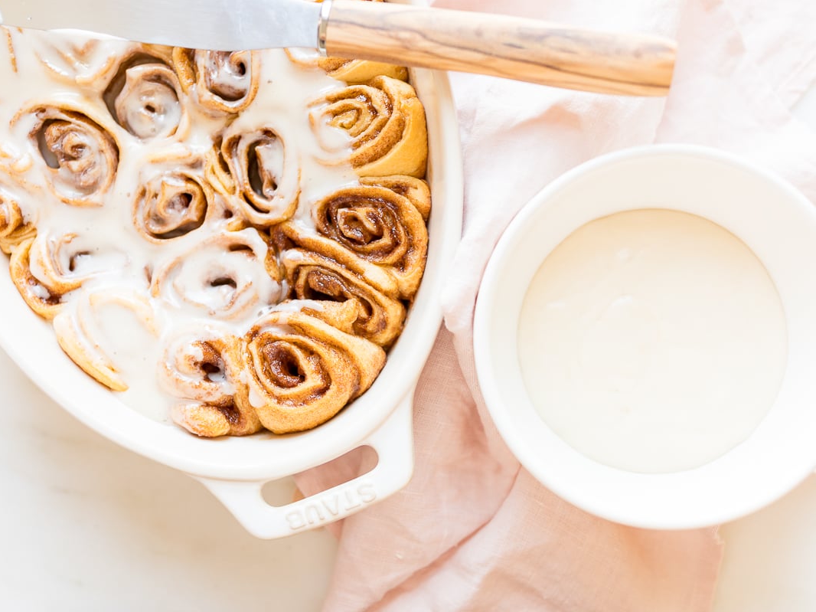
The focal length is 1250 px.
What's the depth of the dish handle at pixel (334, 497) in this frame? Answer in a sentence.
The dish handle at pixel (334, 497) appears at a camera distance of 19.0 inches.
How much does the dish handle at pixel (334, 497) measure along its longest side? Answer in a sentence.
Along its longest axis, the dish handle at pixel (334, 497) measures 2.8 inches.
